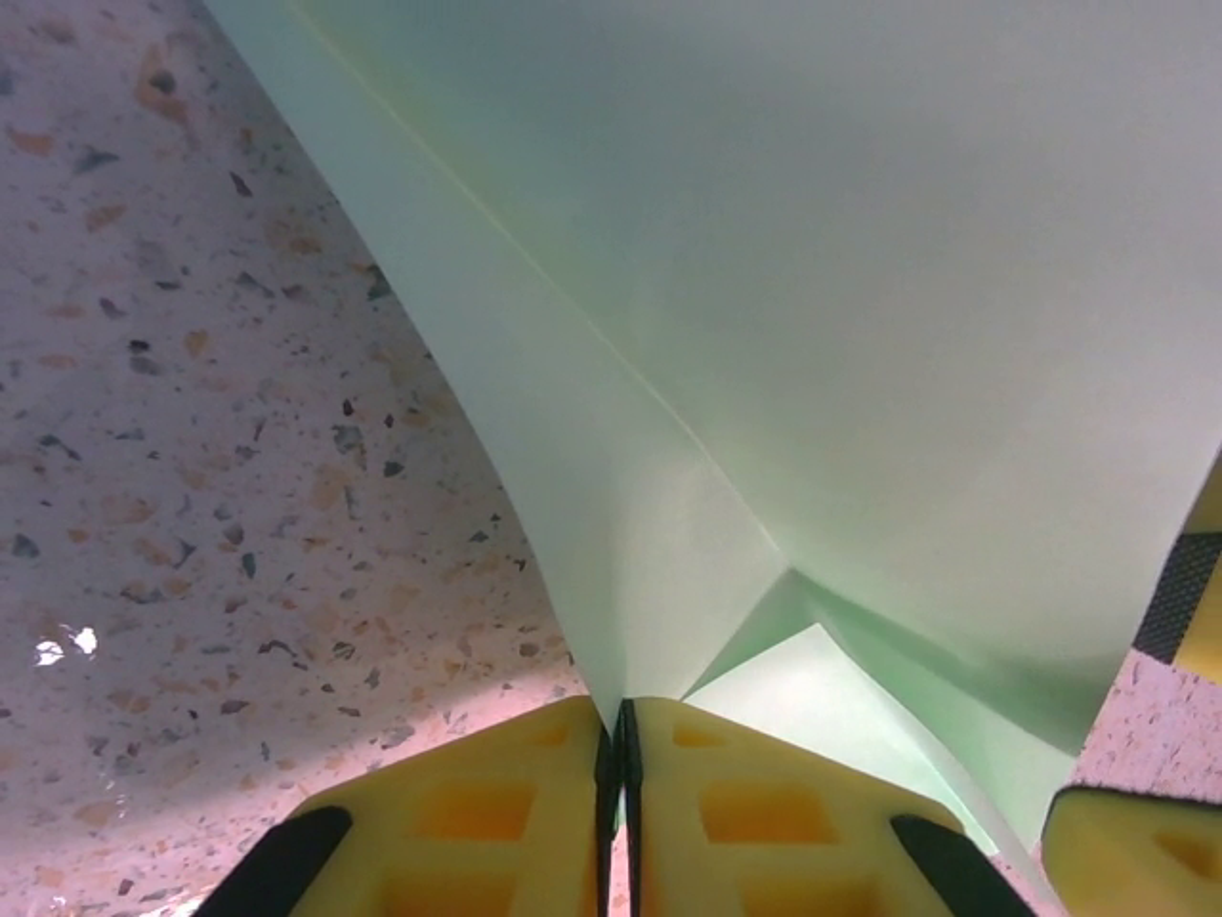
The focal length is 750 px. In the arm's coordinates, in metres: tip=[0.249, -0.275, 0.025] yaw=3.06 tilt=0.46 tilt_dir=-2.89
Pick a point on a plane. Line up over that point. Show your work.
Plane: at (860, 287)
Going straight down, the gripper lands at: (574, 664)
Gap right in the picture: about 0.044 m
Gap up in the picture: about 0.051 m
Picture right, in the arm's axes = (cos(yaw), sin(yaw)) = (cos(3.06), sin(3.06)) = (-0.997, 0.082)
Picture up, in the arm's axes = (-sin(yaw), cos(yaw)) = (-0.082, -0.997)
Move = gap right * picture right + gap up * picture up = 0.044 * (-0.997, 0.082) + 0.051 * (-0.082, -0.997) = (-0.048, -0.047) m
New position = tip + move = (0.249, -0.275) + (-0.048, -0.047) = (0.201, -0.322) m
Distance to move = sqrt((-0.048)^2 + (-0.047)^2) = 0.067 m
Lined up before moving (within 0.02 m)? 0.067 >= 0.02, so no
